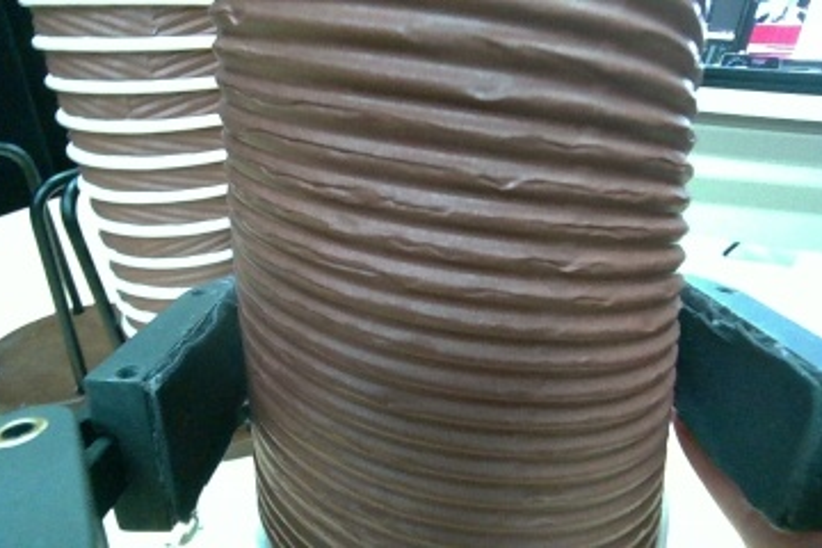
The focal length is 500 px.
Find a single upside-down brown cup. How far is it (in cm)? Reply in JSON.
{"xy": [457, 284], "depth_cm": 5.5}
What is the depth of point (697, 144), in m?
1.36
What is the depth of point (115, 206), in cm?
19.6
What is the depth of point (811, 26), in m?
1.46
